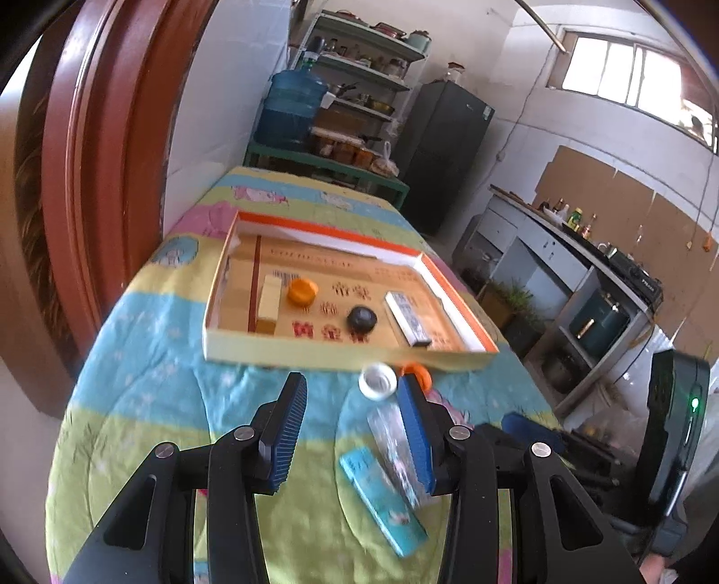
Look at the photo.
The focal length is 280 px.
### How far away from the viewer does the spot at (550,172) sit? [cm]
153.6

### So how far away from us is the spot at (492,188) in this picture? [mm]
1454

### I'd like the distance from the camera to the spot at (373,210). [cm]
70.5

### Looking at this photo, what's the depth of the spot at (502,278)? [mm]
1508

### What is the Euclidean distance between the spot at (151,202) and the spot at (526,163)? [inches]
98.9

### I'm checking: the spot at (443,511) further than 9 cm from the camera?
Yep.

